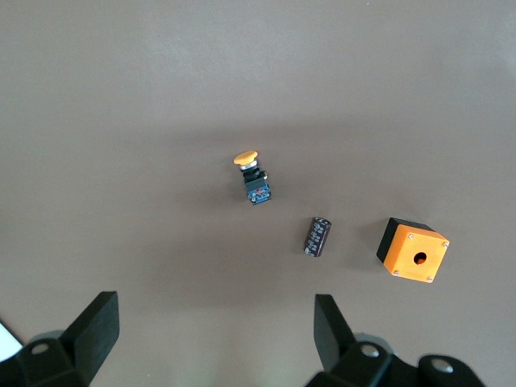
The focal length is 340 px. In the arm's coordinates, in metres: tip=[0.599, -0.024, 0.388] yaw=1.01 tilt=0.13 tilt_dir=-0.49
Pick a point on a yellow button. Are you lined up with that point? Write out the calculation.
Yellow button: pixel (245, 158)
Going straight down, the gripper lands at: (229, 159)
Error right in the image ≈ 0.025 m
Error up in the image ≈ 0.007 m
Image right, in the arm's axes = (cos(yaw), sin(yaw)) = (cos(1.01), sin(1.01)) = (0.532, 0.847)
Image up, in the arm's axes = (-sin(yaw), cos(yaw)) = (-0.847, 0.532)
Move = error right * image right + error up * image up = 0.025 * (0.532, 0.847) + 0.007 * (-0.847, 0.532) = (0.007, 0.025) m
Target = tip + move = (0.599, -0.024) + (0.007, 0.025) = (0.606, 0.001) m
Length of the move = sqrt(0.007^2 + 0.025^2) = 0.026 m
Lined up (within 0.02 m)? 0.026 >= 0.02, so no
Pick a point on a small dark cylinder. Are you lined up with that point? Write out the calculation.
Small dark cylinder: pixel (319, 230)
Going straight down, the gripper lands at: (229, 159)
Error right in the image ≈ 0.145 m
Error up in the image ≈ -0.117 m
Image right, in the arm's axes = (cos(yaw), sin(yaw)) = (cos(1.01), sin(1.01)) = (0.532, 0.847)
Image up, in the arm's axes = (-sin(yaw), cos(yaw)) = (-0.847, 0.532)
Move = error right * image right + error up * image up = 0.145 * (0.532, 0.847) + (-0.117) * (-0.847, 0.532) = (0.176, 0.061) m
Target = tip + move = (0.599, -0.024) + (0.176, 0.061) = (0.775, 0.037) m
Length of the move = sqrt(0.176^2 + 0.061^2) = 0.186 m
Lined up (within 0.02 m)? 0.186 >= 0.02, so no
